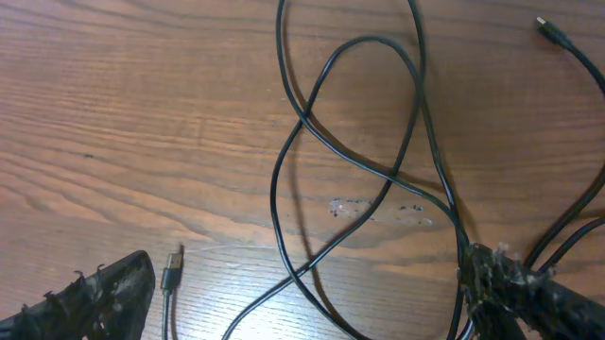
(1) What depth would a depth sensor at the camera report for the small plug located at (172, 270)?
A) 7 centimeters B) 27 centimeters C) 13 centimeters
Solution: B
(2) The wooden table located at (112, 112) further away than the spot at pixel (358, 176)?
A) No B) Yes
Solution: B
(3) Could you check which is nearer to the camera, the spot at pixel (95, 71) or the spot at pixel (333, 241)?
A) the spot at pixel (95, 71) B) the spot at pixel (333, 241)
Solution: B
